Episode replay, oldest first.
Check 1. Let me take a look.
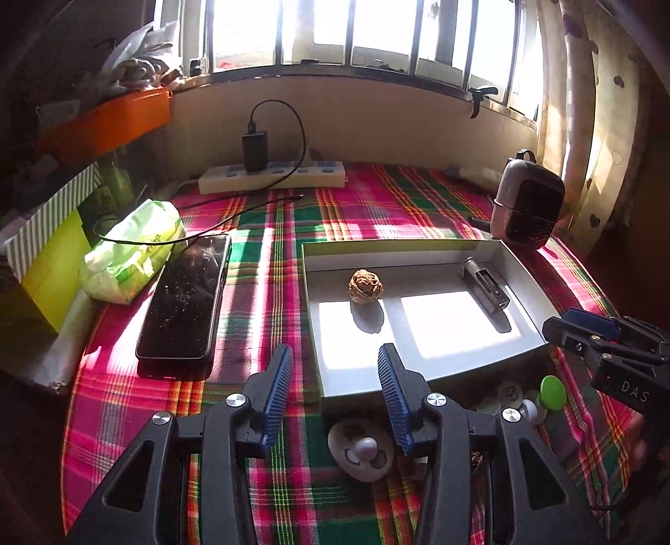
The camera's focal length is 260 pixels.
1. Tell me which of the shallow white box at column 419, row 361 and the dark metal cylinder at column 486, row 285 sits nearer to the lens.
The shallow white box.
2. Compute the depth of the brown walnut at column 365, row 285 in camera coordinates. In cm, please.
21.6 cm.
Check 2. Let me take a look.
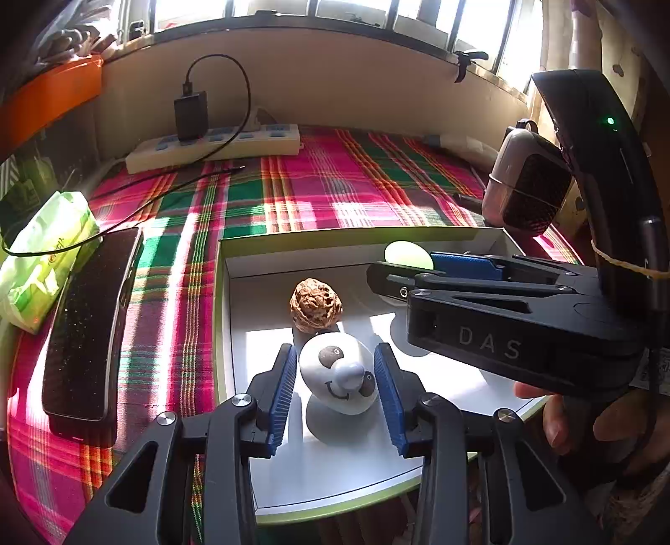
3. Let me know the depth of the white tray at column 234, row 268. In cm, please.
16.1 cm.
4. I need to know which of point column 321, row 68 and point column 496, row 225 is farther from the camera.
Point column 321, row 68.
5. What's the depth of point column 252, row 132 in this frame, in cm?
29.7 cm.
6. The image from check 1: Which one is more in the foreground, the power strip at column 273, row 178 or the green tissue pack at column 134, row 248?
The green tissue pack.
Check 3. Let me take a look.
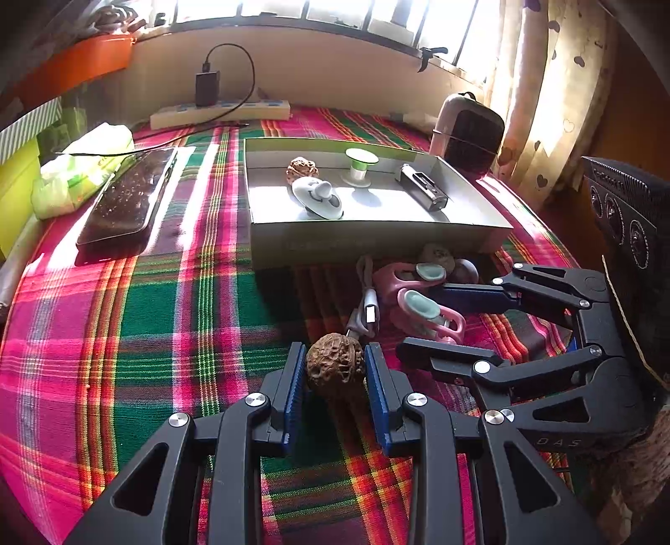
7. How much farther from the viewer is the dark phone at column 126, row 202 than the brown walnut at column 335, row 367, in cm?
5.7 cm.
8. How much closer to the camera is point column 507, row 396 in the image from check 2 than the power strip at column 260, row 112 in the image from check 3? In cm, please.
21.8 cm.
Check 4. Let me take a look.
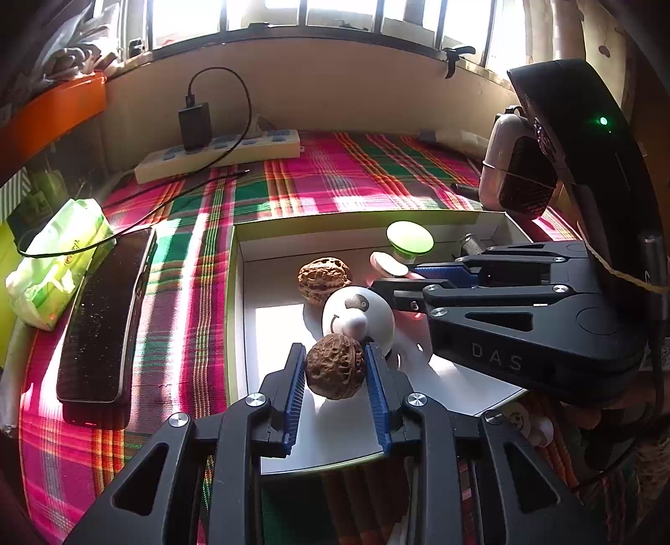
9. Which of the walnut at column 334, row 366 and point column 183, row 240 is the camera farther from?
Point column 183, row 240.
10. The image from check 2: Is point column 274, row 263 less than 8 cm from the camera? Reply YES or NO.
NO.
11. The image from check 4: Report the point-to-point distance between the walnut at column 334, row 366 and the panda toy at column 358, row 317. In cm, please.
3.3 cm.
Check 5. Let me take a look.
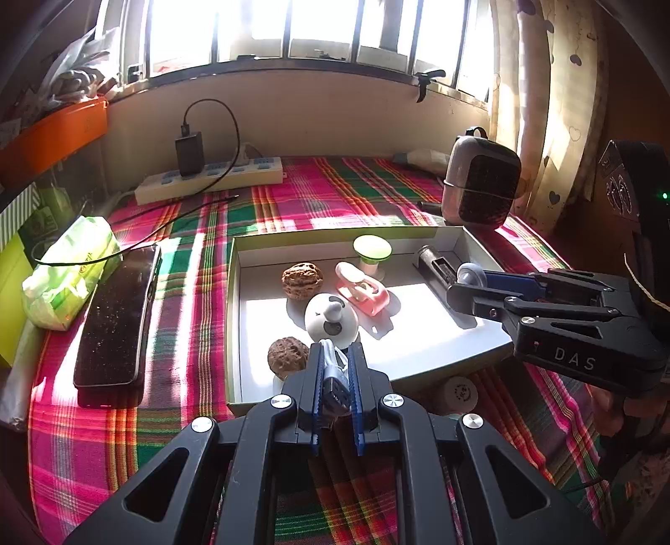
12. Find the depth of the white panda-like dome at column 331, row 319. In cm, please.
17.3 cm.
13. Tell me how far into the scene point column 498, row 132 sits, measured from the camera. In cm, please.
43.3 cm.
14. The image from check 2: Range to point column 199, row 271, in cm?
17.0 cm.
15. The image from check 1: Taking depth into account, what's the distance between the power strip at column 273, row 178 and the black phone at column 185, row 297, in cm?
26.5 cm.
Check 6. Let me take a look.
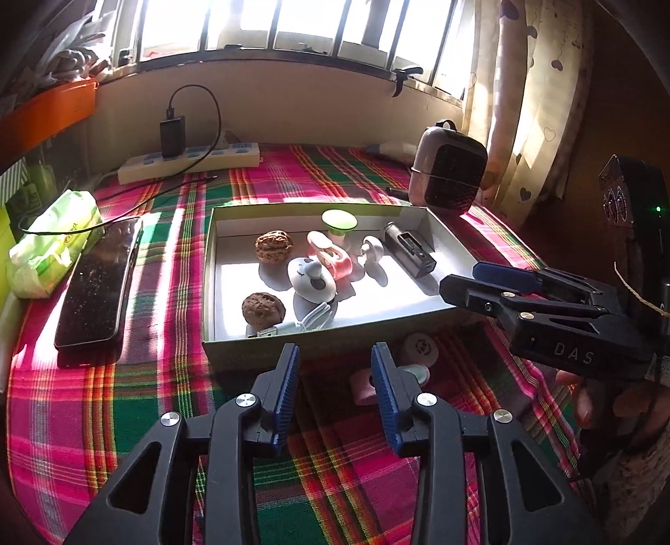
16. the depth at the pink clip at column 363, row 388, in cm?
14.3 cm.
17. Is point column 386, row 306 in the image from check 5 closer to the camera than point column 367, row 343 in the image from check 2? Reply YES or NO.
NO.
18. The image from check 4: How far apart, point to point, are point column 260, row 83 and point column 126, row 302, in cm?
41.5 cm.
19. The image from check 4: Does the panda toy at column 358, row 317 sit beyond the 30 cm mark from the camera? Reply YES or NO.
NO.
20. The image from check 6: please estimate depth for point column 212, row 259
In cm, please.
19.3 cm.
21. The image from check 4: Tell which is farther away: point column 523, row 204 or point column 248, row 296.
Point column 523, row 204.
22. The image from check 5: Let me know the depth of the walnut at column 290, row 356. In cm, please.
14.5 cm.
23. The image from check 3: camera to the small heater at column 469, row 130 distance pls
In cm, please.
30.0 cm.
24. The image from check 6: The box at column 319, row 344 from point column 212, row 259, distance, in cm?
11.4 cm.
